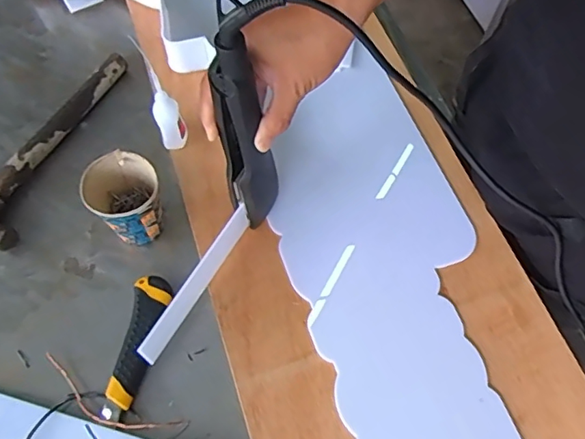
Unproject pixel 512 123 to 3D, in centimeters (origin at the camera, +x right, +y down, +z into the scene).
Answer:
(18.9, -8.2, 44.4)

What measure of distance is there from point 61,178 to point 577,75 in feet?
1.858

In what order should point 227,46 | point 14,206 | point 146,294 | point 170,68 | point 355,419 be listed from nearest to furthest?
point 227,46, point 355,419, point 146,294, point 14,206, point 170,68

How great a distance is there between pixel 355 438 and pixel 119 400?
23.3cm

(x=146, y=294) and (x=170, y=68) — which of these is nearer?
(x=146, y=294)

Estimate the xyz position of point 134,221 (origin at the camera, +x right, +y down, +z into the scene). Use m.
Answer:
(-0.165, 0.002, 0.546)

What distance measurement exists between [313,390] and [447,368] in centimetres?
13.8

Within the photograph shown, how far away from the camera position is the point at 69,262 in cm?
59.7

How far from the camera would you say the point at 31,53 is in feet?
2.442

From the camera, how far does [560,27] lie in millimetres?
299

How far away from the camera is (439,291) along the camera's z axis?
22.18 inches

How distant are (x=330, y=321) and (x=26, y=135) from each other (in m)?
0.458

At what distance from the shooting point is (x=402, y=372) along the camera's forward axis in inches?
20.75

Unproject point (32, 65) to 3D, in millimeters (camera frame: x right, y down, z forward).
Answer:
(-368, -218, 738)

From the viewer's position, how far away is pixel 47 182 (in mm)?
637

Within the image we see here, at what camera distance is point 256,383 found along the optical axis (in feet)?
1.706

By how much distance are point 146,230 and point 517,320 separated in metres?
0.414

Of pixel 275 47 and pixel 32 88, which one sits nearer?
pixel 275 47

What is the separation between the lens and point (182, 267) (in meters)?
0.596

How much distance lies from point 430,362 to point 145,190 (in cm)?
36.6

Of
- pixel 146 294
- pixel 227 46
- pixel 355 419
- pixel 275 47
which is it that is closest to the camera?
pixel 227 46

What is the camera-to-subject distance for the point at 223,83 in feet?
1.281

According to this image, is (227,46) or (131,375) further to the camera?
(131,375)
